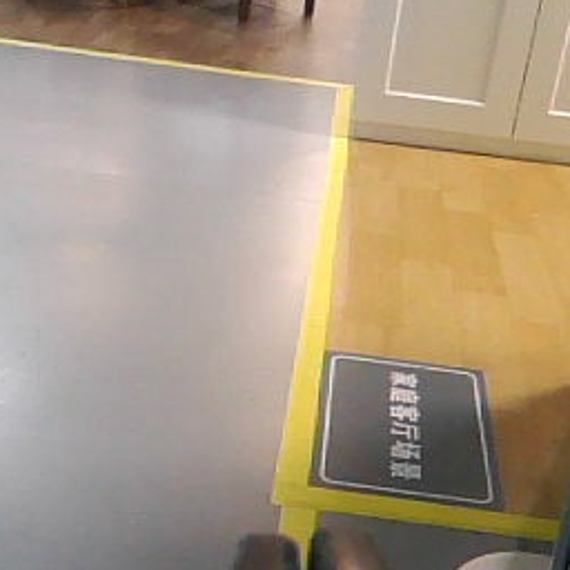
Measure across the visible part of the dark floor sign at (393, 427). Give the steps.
True span ≈ 29.2 cm
Edges: (320, 418), (490, 440)
Span in pixels = √((490 − 320)² + (440 − 418)²) = 171 px
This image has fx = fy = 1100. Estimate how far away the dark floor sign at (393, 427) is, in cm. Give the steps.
Distance = focal length × true span / span in pixels = 1100 × 29.2 / 171 = 187.8 cm
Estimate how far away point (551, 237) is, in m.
2.748
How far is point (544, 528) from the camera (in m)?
1.664
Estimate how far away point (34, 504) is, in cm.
160.9
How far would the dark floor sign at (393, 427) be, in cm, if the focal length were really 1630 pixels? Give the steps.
Distance = focal length × true span / span in pixels = 1630 × 29.2 / 171 = 278.3 cm
